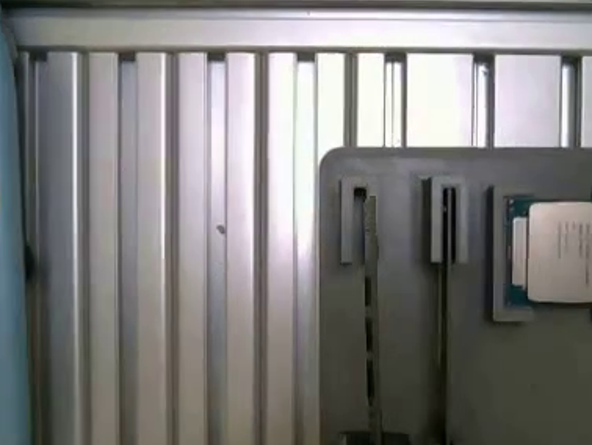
<question>Depth-wise, the spot at pixel <7, 206> or the spot at pixel <55, 365>: which comes first? Reply in plain English.</question>
<answer>It looks like the spot at pixel <7, 206> is nearer.</answer>
<question>What's the distance from my viewpoint to the spot at pixel <276, 47>? (in centimetres) Reply in plain English.</question>
<answer>It's about 28.3 cm away.</answer>
<question>please estimate depth for the spot at pixel <64, 5>
(in centimetres) Reply in plain English.</question>
<answer>It's about 28.9 cm away.</answer>
